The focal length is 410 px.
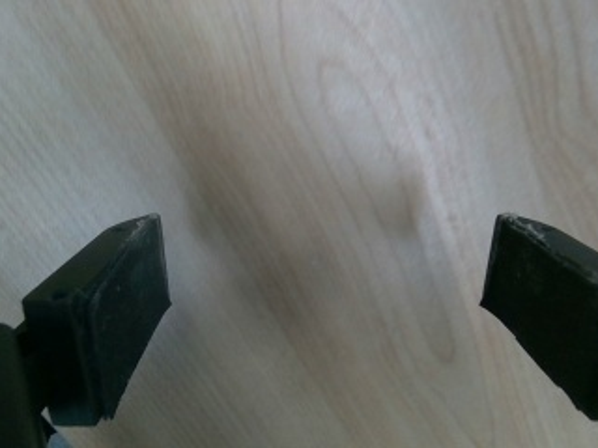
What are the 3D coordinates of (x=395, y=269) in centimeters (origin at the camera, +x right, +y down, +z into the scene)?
(2.9, 1.4, 12.1)

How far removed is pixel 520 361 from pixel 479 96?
0.087 m

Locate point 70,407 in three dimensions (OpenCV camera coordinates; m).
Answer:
(-0.035, 0.029, 0.063)

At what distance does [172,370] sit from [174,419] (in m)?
0.018

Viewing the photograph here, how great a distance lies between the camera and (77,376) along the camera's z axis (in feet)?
0.200

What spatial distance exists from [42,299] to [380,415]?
11.2cm

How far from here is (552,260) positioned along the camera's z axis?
7.4 centimetres

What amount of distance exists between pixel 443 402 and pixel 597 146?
92 mm

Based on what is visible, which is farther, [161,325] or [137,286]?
[161,325]

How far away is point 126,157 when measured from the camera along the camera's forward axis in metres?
0.108

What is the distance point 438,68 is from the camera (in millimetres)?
107

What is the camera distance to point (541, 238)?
0.079 meters

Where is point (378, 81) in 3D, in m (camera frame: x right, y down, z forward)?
(0.021, -0.038, 0.107)

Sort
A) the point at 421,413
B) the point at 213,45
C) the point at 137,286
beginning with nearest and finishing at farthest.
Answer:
the point at 137,286, the point at 213,45, the point at 421,413

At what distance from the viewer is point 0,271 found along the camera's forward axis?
0.371ft

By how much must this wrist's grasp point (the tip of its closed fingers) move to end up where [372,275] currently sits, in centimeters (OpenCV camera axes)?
(1.2, 0.7, 0.9)

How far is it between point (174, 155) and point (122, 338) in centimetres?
5.3

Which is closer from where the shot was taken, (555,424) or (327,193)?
(327,193)

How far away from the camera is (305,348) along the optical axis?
12.6 cm

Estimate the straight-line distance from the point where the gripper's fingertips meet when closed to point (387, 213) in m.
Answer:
0.020

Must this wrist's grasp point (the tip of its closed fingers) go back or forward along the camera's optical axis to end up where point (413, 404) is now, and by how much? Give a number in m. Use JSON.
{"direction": "forward", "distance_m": 0.022}

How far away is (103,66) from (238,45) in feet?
0.112

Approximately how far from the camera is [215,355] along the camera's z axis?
12.4 cm

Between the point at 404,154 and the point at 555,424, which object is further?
the point at 555,424

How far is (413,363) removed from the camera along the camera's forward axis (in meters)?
0.130

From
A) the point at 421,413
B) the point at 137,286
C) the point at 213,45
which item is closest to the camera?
the point at 137,286

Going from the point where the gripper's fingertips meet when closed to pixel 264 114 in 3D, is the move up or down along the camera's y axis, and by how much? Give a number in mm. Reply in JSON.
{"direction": "up", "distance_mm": 37}
